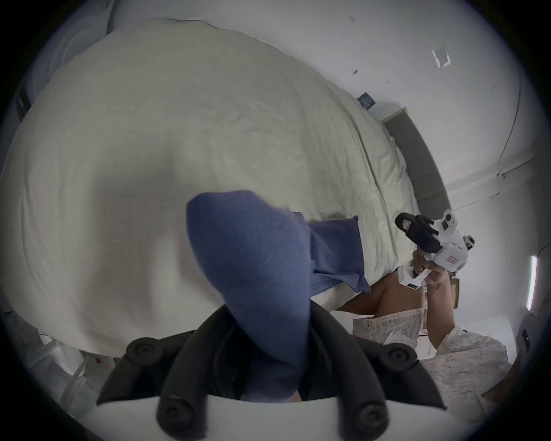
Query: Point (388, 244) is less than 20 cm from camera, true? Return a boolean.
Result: false
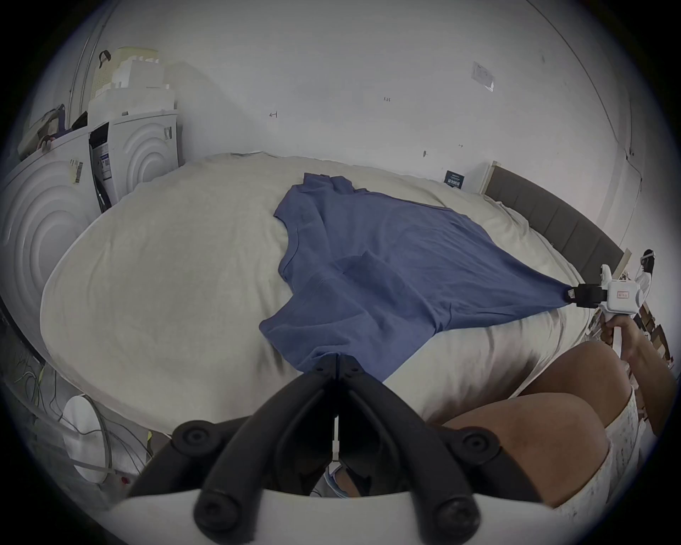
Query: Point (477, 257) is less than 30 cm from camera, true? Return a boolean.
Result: false
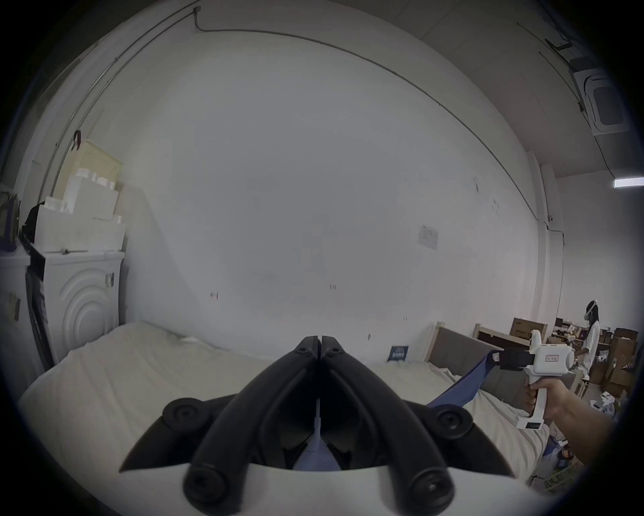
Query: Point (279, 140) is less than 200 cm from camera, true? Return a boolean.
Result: true
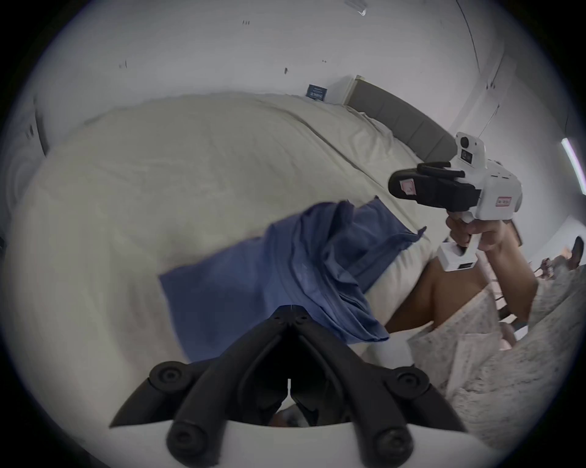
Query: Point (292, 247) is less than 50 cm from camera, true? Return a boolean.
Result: true
